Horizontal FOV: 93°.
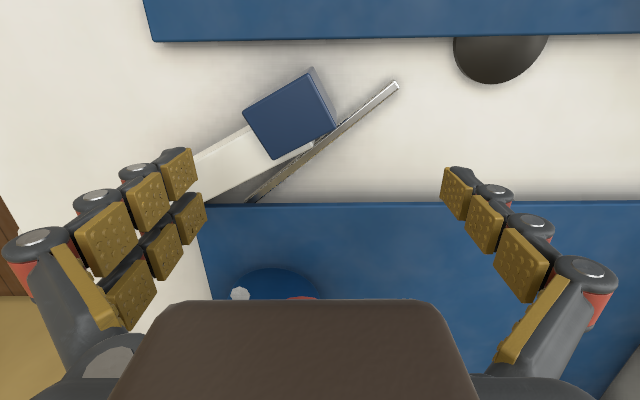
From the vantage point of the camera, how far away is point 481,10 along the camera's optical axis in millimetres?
189

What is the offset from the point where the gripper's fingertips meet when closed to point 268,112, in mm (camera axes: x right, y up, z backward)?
(-32, 46, -23)

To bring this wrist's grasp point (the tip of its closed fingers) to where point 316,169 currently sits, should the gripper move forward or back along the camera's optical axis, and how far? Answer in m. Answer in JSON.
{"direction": "forward", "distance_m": 0.085}

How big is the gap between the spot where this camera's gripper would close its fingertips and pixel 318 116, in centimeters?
4.9

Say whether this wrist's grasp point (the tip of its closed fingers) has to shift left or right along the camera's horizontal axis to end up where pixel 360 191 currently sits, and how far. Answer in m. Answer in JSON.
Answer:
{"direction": "right", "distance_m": 0.035}

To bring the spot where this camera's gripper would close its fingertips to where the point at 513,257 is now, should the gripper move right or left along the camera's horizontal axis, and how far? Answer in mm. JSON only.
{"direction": "right", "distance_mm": 67}

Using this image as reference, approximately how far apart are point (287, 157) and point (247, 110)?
4.0cm

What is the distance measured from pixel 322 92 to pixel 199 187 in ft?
0.37

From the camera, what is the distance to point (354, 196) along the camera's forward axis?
26.5 centimetres

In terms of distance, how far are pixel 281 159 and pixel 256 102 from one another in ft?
0.13

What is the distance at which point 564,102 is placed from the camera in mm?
225

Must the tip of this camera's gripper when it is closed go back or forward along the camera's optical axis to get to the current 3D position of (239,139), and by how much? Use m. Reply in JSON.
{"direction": "forward", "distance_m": 0.037}

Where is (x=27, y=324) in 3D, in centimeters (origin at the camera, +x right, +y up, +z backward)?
(-129.1, -54.9, -134.8)

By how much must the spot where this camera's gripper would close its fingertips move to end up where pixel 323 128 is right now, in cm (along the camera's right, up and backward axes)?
(0.2, 3.6, -2.6)

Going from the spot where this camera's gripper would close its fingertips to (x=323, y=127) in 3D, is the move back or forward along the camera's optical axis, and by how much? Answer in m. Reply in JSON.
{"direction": "forward", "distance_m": 0.026}

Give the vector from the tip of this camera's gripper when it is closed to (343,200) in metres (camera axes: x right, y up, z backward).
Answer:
(0.021, -0.010, -0.098)

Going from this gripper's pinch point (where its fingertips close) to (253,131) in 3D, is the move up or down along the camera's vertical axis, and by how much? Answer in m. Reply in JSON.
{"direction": "up", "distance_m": 0.035}

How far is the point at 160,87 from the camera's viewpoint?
0.735ft

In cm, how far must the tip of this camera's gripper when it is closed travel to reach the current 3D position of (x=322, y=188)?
9.3

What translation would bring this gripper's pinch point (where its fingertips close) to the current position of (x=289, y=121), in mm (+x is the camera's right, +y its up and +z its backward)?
(-19, 40, -25)
